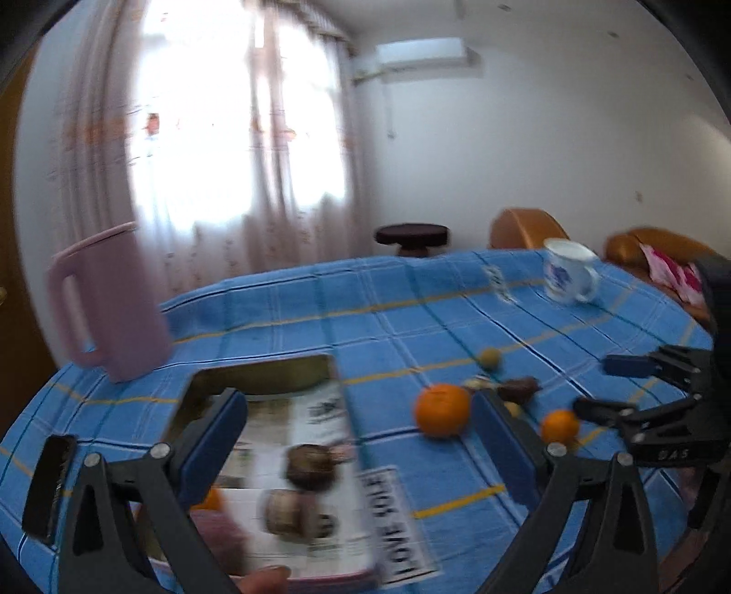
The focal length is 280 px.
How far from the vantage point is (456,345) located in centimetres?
33.1

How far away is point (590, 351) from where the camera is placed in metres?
0.267

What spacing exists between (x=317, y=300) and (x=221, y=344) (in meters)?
0.164

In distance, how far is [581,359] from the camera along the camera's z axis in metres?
0.255

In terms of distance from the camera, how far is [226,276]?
1.194 m

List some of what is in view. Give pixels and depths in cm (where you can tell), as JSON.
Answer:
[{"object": "purple fruit", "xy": [215, 535]}, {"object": "black phone", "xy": [50, 485]}, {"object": "pink tin", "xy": [256, 375], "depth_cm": 25.9}]

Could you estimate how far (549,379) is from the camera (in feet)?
0.800

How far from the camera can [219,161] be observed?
3.379ft

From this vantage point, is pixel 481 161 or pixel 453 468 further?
pixel 481 161

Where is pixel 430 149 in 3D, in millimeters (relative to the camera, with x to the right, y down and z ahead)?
(655, -1464, 2146)

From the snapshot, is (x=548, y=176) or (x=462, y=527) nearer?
(x=462, y=527)

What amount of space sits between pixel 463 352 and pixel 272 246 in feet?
4.196

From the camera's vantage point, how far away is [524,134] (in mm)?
1749

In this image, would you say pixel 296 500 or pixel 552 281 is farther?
pixel 552 281

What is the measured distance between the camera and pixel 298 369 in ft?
0.859

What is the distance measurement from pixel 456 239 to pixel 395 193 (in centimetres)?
70.6

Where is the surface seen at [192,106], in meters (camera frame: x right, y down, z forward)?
(-0.709, -0.888, 0.795)

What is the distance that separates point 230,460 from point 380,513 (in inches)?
5.17
